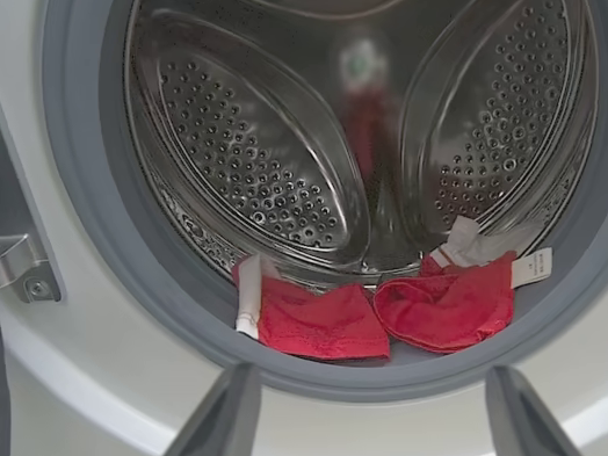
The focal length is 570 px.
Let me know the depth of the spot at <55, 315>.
334mm
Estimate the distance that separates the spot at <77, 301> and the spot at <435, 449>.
239mm
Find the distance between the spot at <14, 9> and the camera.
274mm
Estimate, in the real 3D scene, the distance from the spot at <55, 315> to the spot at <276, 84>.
333mm
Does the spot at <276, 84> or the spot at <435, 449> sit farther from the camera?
the spot at <276, 84>
